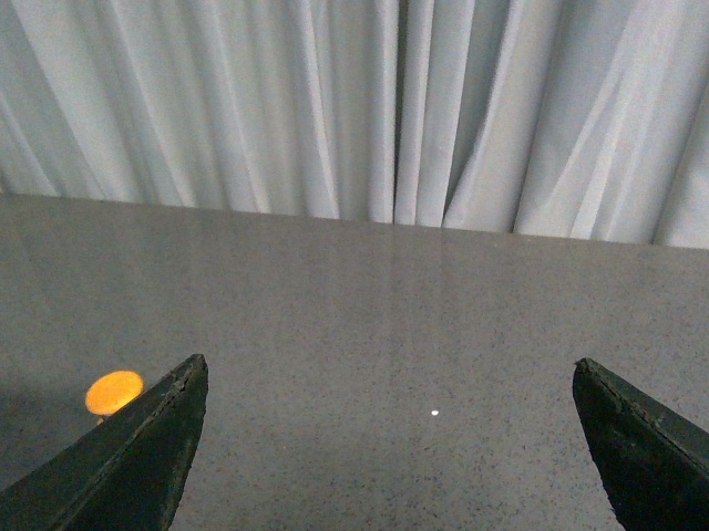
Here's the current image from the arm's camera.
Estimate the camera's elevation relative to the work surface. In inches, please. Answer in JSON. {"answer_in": 12.1}
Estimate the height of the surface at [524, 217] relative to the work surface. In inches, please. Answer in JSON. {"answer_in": 1.4}
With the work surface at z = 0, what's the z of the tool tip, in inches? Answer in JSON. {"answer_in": 9.2}
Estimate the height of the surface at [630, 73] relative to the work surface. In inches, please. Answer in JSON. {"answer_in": 9.0}
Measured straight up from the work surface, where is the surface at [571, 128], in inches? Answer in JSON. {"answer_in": 6.5}
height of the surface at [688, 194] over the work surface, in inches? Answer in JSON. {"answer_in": 3.3}
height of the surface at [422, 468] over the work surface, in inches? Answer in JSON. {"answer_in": 0.0}
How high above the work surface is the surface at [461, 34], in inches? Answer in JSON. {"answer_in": 10.5}
